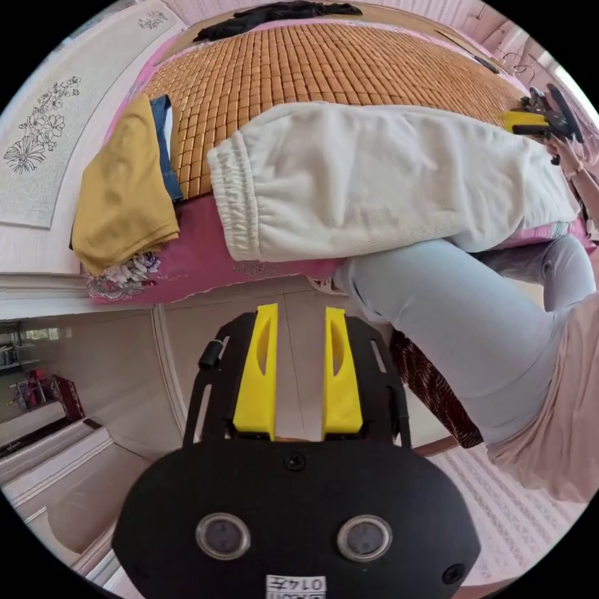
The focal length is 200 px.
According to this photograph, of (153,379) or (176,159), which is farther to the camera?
(153,379)

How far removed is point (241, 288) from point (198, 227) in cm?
58.9

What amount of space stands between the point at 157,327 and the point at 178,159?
95.3cm

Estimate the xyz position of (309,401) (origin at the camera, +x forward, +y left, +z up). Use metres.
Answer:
(0.930, -0.046, -0.519)

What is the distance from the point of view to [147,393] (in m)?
0.994

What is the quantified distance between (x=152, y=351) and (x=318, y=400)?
1.000 m

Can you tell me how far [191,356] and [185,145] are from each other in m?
0.964

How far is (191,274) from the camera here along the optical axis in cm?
41.6

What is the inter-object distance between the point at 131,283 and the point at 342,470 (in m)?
0.564

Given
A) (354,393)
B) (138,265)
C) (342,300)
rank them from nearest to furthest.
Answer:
(354,393) → (138,265) → (342,300)

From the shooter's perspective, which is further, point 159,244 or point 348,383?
point 159,244

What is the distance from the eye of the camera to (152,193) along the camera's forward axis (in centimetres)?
25.6

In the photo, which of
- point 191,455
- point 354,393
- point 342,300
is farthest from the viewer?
point 342,300

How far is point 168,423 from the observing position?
1000 mm

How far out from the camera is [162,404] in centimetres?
99.5

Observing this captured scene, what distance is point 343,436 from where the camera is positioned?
0.192 ft

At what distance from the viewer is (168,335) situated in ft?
3.150

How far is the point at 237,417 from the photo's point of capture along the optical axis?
0.200 feet

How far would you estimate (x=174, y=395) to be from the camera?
3.235ft

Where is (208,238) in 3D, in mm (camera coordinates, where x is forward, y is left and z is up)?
(342, 172, 115)

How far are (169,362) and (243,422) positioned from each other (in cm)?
121.5

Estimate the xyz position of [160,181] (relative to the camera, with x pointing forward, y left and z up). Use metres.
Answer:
(0.262, 0.242, 0.206)
